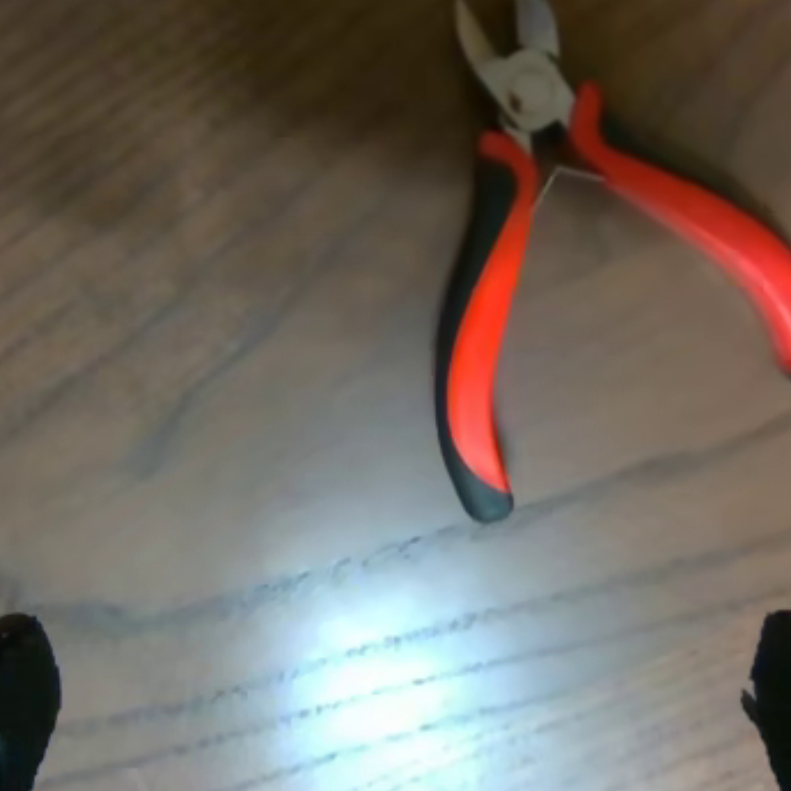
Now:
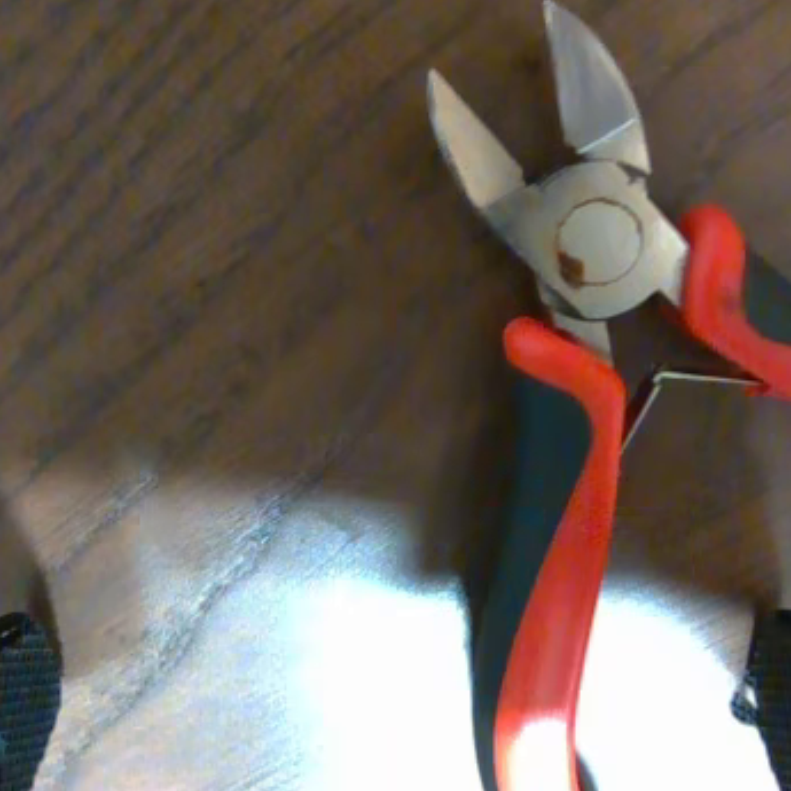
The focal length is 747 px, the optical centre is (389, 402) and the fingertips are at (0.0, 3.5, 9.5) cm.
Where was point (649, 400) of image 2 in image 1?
[550, 180]
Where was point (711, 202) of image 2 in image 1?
[592, 88]
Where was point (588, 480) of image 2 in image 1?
[513, 214]
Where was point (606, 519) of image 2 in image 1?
[520, 240]
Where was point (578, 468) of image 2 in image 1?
[509, 208]
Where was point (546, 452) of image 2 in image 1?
[493, 204]
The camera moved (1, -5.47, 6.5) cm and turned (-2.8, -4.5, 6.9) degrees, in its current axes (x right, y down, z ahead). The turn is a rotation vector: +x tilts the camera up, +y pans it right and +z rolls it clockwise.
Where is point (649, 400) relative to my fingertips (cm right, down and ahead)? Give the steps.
In image 1: (550, 180)
Lens distortion: small
Without the rotation = (550, 180) rotated by (2.8, 4.5, -6.9) degrees = (584, 113)
Shift in y = 113 - 400 = -287 px
Pixels from centre = 113 - 402 = -289 px
Depth = (focal length * move down - pixels from centre * move ahead) / shift = (747 * (-5.47) - (-289) * 6.5) / (-287) = (-4086.09 - (-1878.5)) / (-287) = -2207.59 / (-287) = 7.7 cm
Right of the camera = (x - centre x) * depth / focal length = (649 - 389) * 7.7 / 747 = 2.7 cm
Down from the camera = (y - centre y) * depth / focal length = (400 - 402) * 7.7 / 747 = 0.0 cm
Offset = (right, down, depth) - fingertips = (2.7, 0.0, 7.7) - (0.0, 3.5, 9.5) = (2.7, -3.5, -1.8) cm
Between the fingers? no
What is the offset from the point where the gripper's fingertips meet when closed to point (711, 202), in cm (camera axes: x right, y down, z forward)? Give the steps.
In image 1: (592, 88)
Lens distortion: small
Without the rotation = (592, 88) rotated by (2.8, 4.5, -6.9) degrees = (618, 9)
Shift in y = 9 - 202 = -193 px
Pixels from centre = 9 - 402 = -393 px
Depth = (focal length * move down - pixels from centre * move ahead) / shift = (747 * (-5.47) - (-393) * 6.5) / (-193) = (-4086.09 - (-2554.5)) / (-193) = -1531.59 / (-193) = 7.9 cm
Right of the camera = (x - centre x) * depth / focal length = (711 - 389) * 7.9 / 747 = 3.4 cm
Down from the camera = (y - centre y) * depth / focal length = (202 - 402) * 7.9 / 747 = -2.1 cm
Offset = (right, down, depth) - fingertips = (3.4, -2.1, 7.9) - (0.0, 3.5, 9.5) = (3.4, -5.6, -1.6) cm
Between the fingers? no
